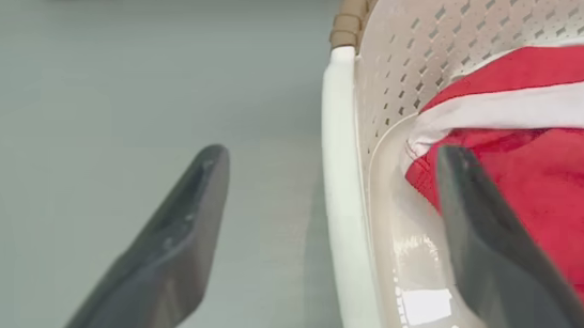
> How far away does the point at 128,91 sit from the point where this was shot, in centimeters?
I'd estimate 32.1 centimeters.
> Which lies at a shorter distance from the camera: the point at 569,238 or the point at 404,206?
That would be the point at 569,238.
> Guess how far the point at 482,96 is from the lens. In centimeters, please.
Roughly 23.6 centimeters from the viewpoint.
> For this image, determine the depth of the point at 75,56. In centimeters, please.
The depth is 32.6 centimeters.
> At what distance from the camera does the point at 279,1 appear, in centimeters?
It's about 34.0 centimeters away.
> What's the length of the vector from the point at 128,91 to the point at 482,96, in centimeters?
20.4 centimeters
> Need depth of the point at 119,52 from the camera. In centimeters, please.
I'd say 32.8 centimeters.
